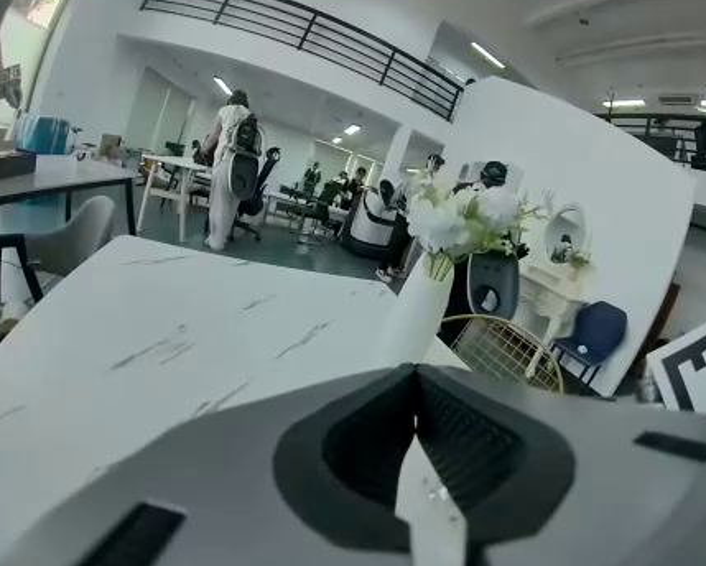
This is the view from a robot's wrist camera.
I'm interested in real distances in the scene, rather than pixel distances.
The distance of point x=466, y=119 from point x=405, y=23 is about 221 centimetres.
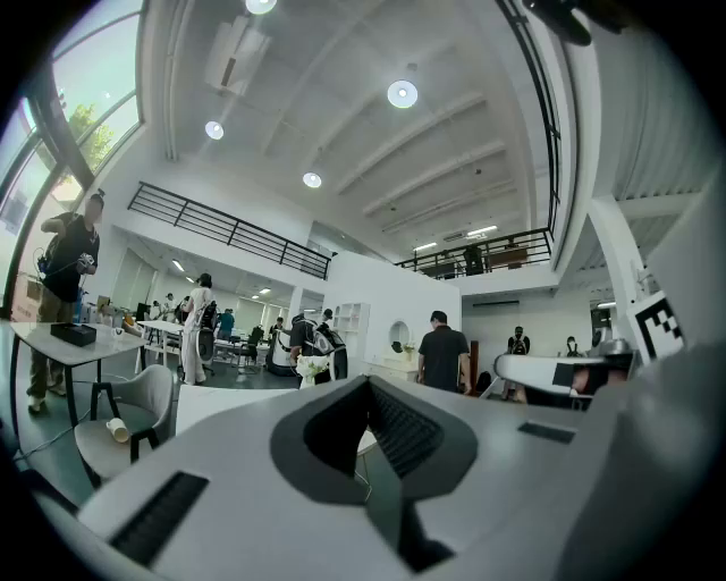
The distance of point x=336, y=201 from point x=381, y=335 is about 534 centimetres.
